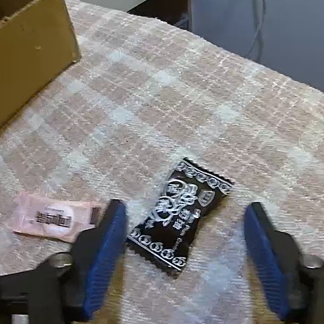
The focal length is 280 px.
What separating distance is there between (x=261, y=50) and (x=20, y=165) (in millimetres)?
609

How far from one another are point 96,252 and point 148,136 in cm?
8.0

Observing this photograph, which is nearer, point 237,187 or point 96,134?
point 237,187

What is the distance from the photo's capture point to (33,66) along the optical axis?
0.538ft

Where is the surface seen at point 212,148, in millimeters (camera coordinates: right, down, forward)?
(27, -7, 144)

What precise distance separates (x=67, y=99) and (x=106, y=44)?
61 millimetres

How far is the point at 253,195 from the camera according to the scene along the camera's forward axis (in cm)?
12.9

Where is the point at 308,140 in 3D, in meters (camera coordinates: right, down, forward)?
(0.082, -0.011, 0.140)

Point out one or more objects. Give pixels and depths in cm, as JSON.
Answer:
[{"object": "black packet", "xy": [182, 217], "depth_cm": 12.1}, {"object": "pink packet", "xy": [56, 220], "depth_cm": 12.8}]

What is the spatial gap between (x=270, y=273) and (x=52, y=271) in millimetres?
68

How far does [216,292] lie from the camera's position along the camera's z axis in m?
0.108

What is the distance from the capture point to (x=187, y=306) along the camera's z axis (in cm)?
10.7

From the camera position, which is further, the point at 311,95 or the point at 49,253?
the point at 311,95

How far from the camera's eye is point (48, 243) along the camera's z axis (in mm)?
127

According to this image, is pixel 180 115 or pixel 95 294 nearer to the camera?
pixel 95 294

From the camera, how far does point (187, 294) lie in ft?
0.359

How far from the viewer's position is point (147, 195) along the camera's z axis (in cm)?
13.5

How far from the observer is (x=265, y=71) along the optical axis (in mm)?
173
